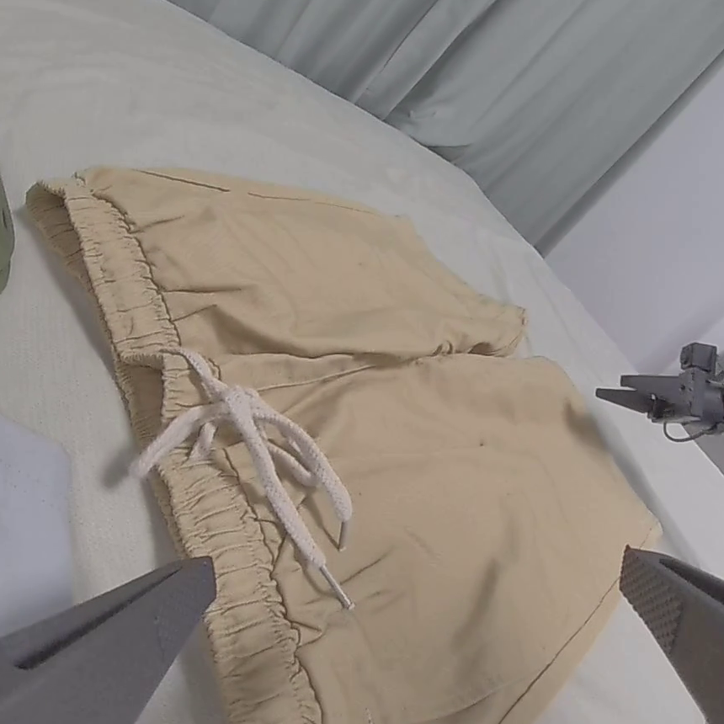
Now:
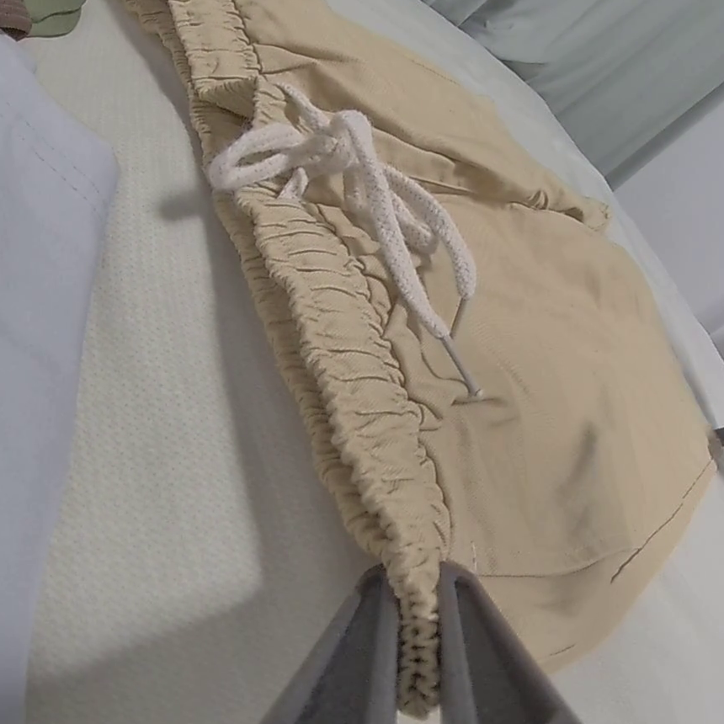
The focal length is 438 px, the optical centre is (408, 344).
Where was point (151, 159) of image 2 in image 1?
[91, 434]
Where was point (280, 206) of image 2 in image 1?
[191, 469]
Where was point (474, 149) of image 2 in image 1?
[372, 332]
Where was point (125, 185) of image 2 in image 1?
[76, 464]
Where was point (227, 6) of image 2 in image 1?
[136, 252]
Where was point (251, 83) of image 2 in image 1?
[159, 357]
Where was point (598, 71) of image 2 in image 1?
[521, 144]
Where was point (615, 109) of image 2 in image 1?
[542, 176]
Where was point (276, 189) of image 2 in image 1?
[188, 450]
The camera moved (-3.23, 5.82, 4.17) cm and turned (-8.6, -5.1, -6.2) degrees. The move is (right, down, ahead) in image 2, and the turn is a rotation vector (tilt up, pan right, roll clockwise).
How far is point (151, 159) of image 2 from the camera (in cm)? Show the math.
In image 1: (91, 434)
Lens distortion: too large to triangulate
Depth by eye: about 12.4 cm
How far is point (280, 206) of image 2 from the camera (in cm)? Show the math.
In image 1: (191, 469)
Lens distortion: too large to triangulate
Depth by eye: about 12.6 cm
